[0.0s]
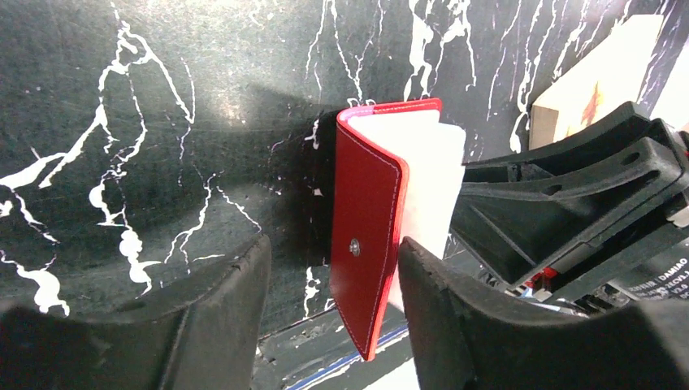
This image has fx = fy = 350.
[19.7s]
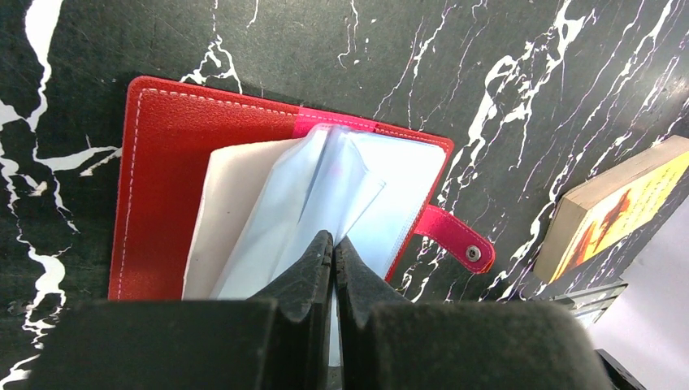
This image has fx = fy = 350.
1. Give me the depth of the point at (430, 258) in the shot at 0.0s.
It's roughly 4.4in from the lens.
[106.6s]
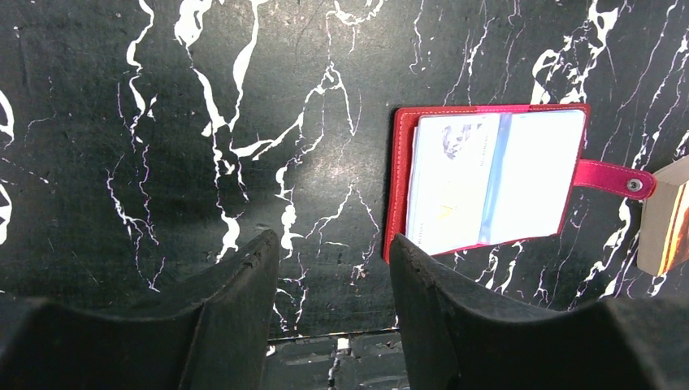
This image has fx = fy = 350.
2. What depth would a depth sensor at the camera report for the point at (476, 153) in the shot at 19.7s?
Approximately 8.5in.
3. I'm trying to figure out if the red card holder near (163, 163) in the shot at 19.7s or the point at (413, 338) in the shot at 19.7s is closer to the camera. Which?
The point at (413, 338) in the shot at 19.7s sits closer.
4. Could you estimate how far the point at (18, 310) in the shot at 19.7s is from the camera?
It's roughly 5.2in from the lens.
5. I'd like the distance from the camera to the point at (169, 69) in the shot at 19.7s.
That's 4.5in.
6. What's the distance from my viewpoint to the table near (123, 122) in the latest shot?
The camera is 6.4in from the table near (123, 122) in the latest shot.
